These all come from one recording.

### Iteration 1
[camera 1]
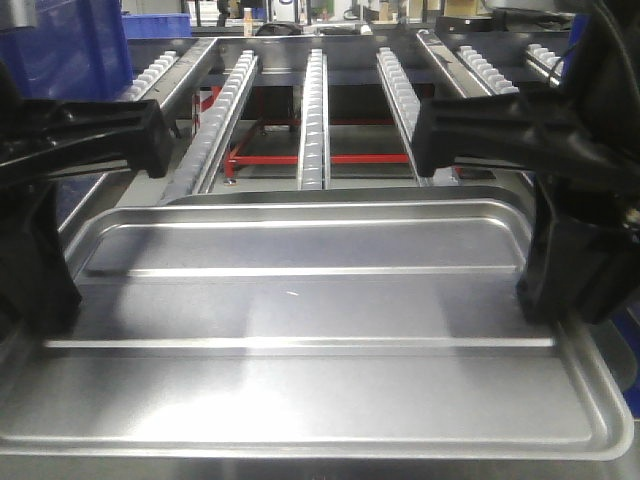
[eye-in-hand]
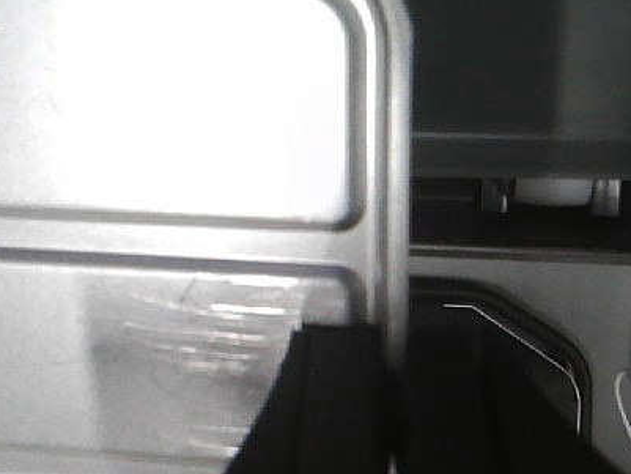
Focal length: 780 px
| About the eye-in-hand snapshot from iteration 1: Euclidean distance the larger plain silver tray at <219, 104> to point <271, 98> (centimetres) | 0.7 |

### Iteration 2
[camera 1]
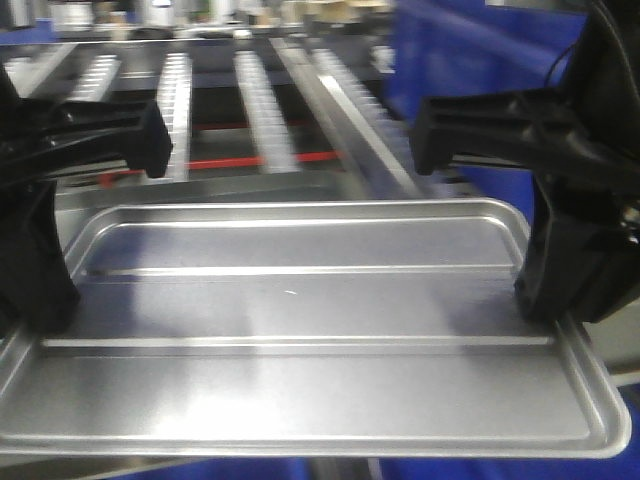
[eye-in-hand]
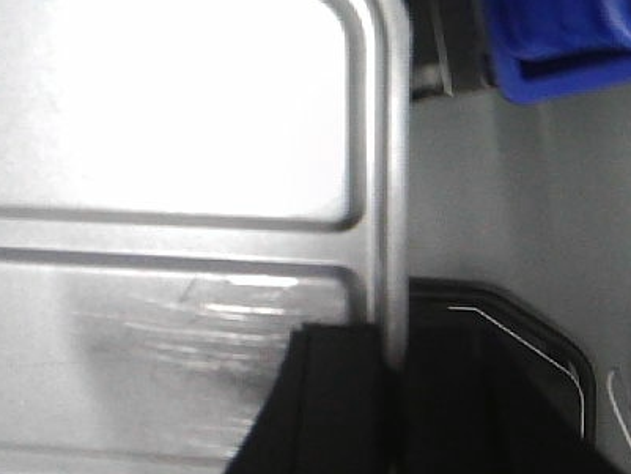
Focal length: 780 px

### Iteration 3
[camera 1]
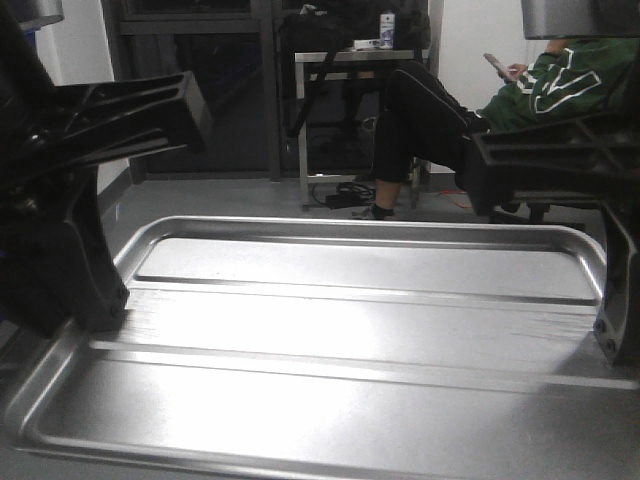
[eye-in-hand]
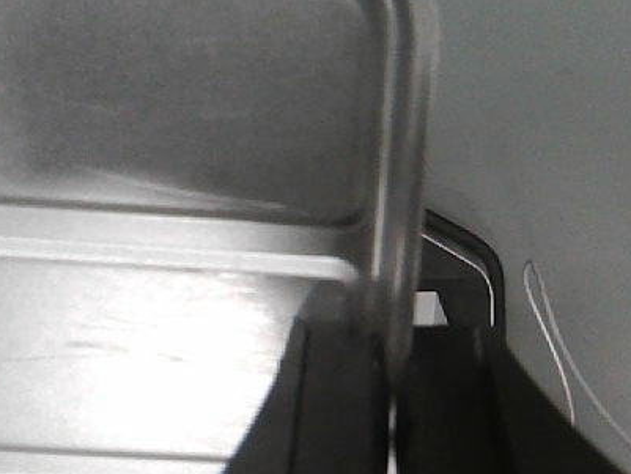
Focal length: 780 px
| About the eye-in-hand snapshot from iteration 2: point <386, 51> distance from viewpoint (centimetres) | 11.3 |
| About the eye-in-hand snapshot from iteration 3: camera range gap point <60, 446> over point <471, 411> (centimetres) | 6.6 |
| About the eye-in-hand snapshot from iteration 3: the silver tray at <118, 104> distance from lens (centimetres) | 13.2 |
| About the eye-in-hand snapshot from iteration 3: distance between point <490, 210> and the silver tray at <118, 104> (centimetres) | 95.5 |
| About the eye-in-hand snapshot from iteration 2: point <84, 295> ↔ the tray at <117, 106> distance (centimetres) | 2.9 |
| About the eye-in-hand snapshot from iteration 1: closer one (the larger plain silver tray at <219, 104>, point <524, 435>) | point <524, 435> |
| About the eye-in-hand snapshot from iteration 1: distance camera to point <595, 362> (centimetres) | 91.1 |
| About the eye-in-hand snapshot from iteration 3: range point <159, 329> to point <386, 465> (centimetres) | 6.5 |
